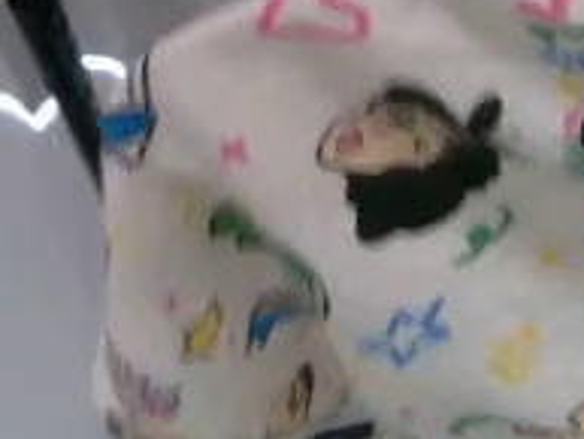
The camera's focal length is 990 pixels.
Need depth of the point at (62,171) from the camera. 58.0in
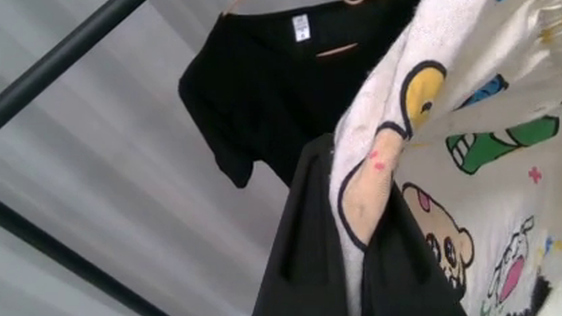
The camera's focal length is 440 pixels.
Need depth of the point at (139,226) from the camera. 48.0in
